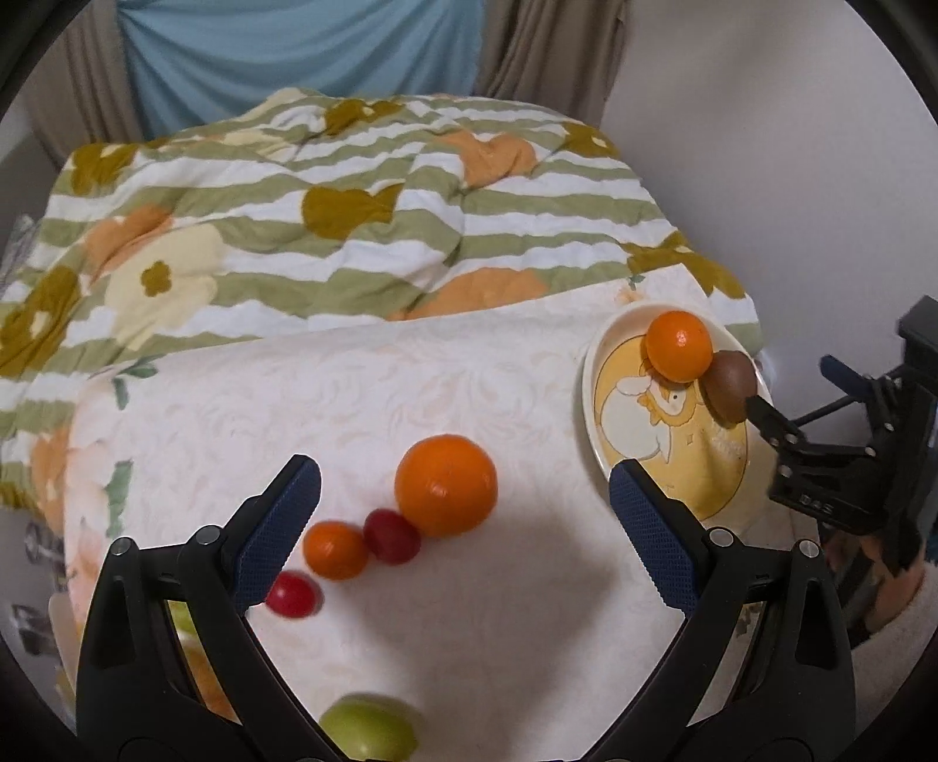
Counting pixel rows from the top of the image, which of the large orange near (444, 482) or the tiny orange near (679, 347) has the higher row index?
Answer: the large orange
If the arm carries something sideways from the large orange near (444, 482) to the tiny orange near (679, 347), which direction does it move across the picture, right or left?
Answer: right
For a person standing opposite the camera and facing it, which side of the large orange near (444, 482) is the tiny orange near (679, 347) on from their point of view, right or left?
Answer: left
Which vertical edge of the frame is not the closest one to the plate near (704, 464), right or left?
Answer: left
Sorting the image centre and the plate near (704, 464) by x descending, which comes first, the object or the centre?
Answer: the object
